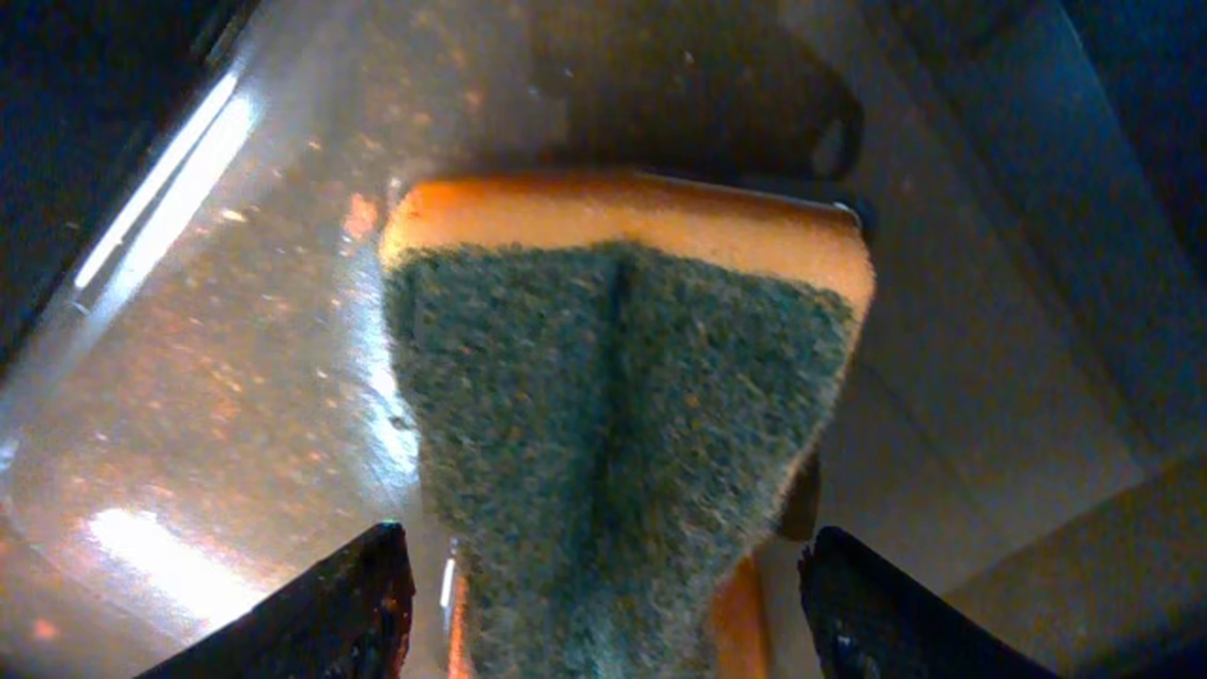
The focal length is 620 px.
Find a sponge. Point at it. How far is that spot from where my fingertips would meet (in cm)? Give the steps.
Where the fingertips would meet: at (601, 557), depth ≈ 9.5 cm
Sponge: at (627, 310), depth ≈ 6.7 cm
Forward = object depth - fingertip depth = 6.7 - 9.5 = -2.8 cm
Right of the fingertips ≈ 0.3 cm
Down from the fingertips ≈ -3.7 cm
Total distance = √(forward² + right² + down²) = √((-2.8)² + 0.3² + (-3.7)²) = 4.6 cm
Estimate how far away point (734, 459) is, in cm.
7.1
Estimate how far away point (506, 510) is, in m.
0.078
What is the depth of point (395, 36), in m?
0.077
